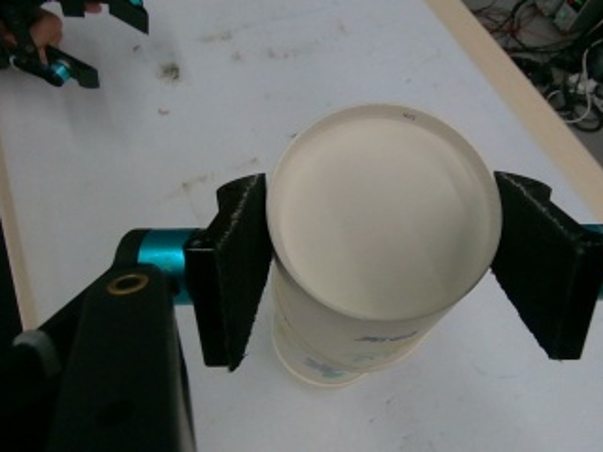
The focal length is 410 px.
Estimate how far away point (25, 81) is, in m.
0.41
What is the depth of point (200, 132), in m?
0.41
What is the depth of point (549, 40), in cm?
152.6
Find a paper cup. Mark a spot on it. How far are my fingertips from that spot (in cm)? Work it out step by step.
Where the fingertips would meet: at (378, 249), depth ≈ 11.2 cm
Paper cup: at (383, 211), depth ≈ 10.1 cm
Forward = object depth - fingertip depth = 10.1 - 11.2 = -1.1 cm
Right of the fingertips ≈ 0.0 cm
Down from the fingertips ≈ -1.0 cm
Total distance = √(forward² + right² + down²) = √((-1.1)² + 0.0² + (-1.0)²) = 1.5 cm
